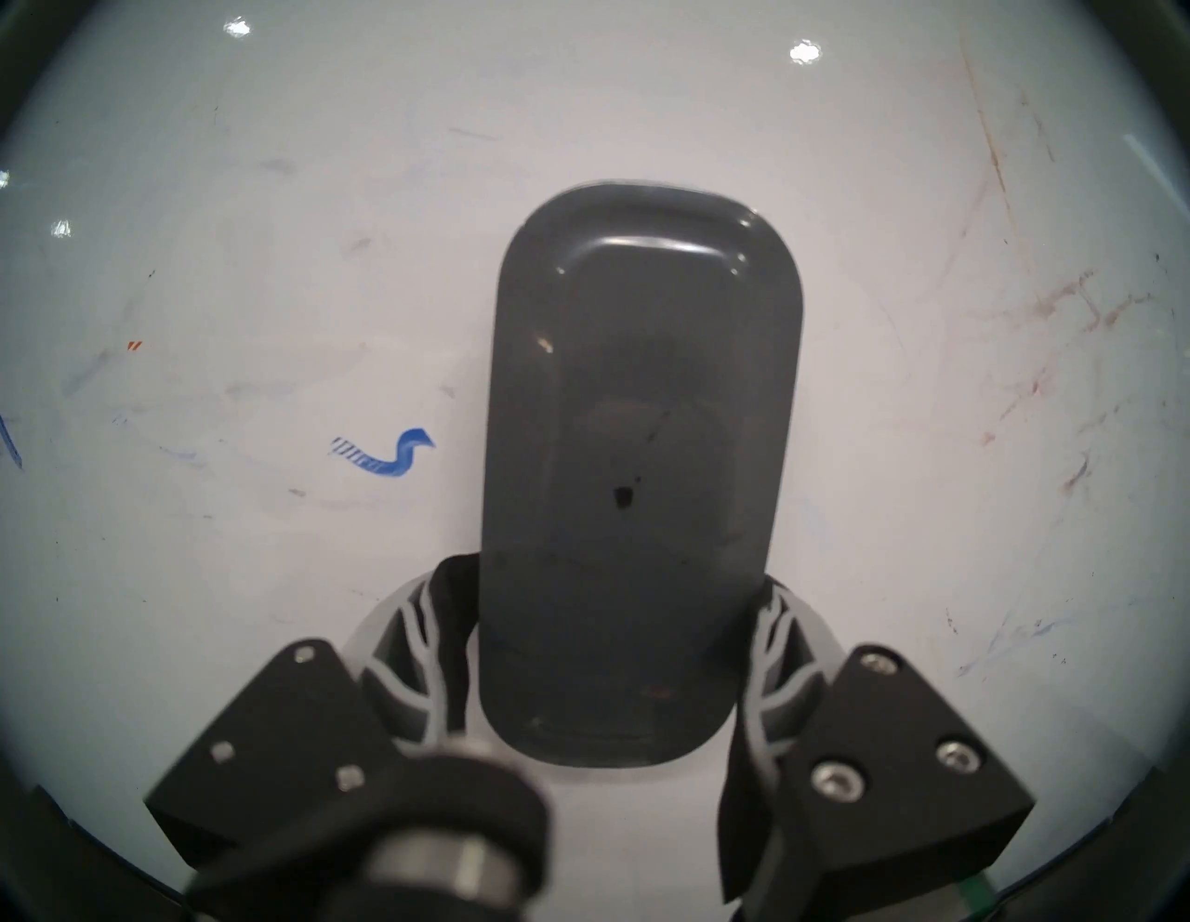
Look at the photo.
Prompt: distance camera the small blue squiggle
Options: 15.6 cm | 10.2 cm
Response: 10.2 cm

Prompt: How wide is the eraser, so I know how far to open the claw?
Options: 6.3 cm | 3.1 cm | 0.7 cm | 1.5 cm
Response: 6.3 cm

Prompt: Give the depth of the eraser relative to the camera.
Options: 16.0 cm | 28.1 cm | 9.2 cm | 5.2 cm
Response: 9.2 cm

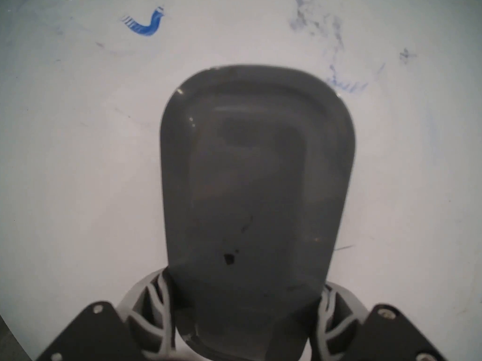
Prompt: distance camera the eraser
Options: 3.5 cm | 7.4 cm
Response: 7.4 cm

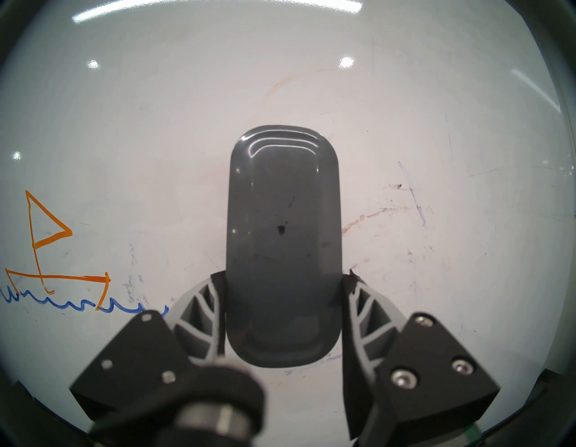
Prompt: distance camera the eraser
Options: 10.8 cm | 18.3 cm
Response: 10.8 cm

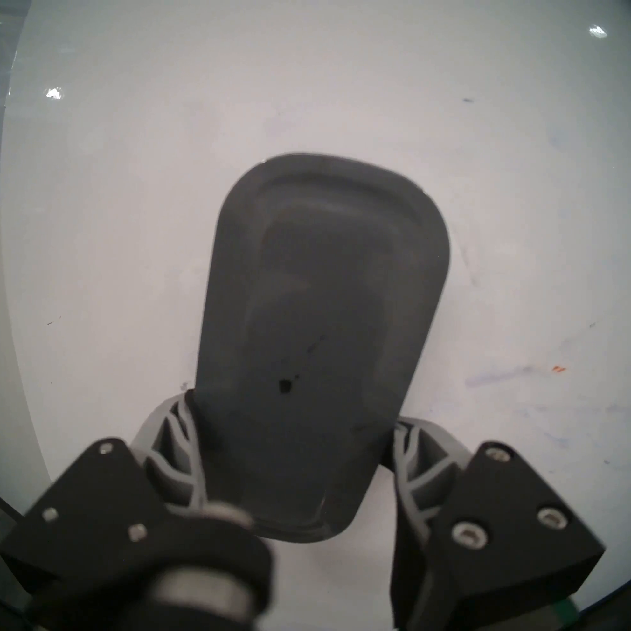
Prompt: distance camera the white whiteboard
Options: 12.7 cm | 7.9 cm
Response: 7.9 cm

